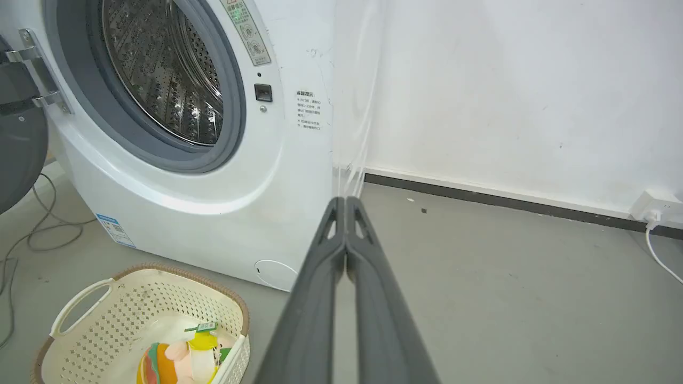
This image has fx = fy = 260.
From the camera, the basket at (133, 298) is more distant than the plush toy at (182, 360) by 7.8 centimeters.
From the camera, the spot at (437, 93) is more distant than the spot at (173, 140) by 21.7 centimeters.
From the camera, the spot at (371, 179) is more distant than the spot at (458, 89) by 26.0 centimeters.
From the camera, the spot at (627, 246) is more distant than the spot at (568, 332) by 19.8 centimeters.
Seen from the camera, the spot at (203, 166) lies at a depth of 44.7 centimeters.
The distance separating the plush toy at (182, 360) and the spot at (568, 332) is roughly 80.6 centimeters.
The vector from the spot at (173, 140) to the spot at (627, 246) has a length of 129.6 centimeters.
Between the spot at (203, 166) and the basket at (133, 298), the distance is 32.9 centimeters.
